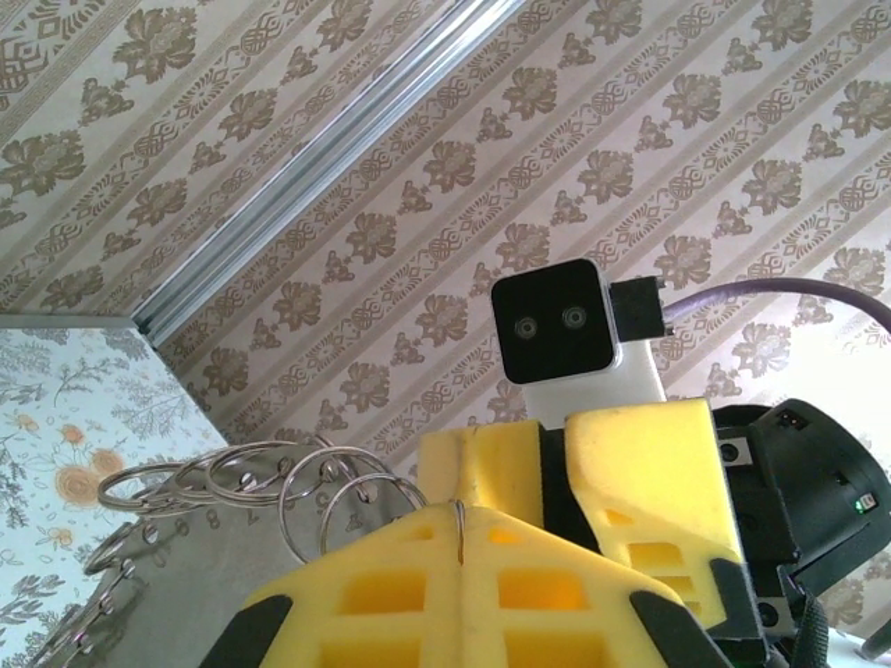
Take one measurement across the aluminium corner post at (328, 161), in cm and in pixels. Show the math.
True size ≈ 5.4 cm
Edges: (310, 142), (340, 175)
Size in the image = √((340 − 310)² + (175 − 142)²) = 45 px
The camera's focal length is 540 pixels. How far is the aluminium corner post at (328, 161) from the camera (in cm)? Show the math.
Depth = focal length × true size ÷ size in the image = 540 × 5.4 ÷ 45 = 64.8 cm
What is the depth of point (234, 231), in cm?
70.3
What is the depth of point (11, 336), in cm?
49.9
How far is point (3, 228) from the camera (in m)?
0.456
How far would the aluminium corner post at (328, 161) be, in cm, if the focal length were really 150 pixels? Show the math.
Depth = focal length × true size ÷ size in the image = 150 × 5.4 ÷ 45 = 18.0 cm
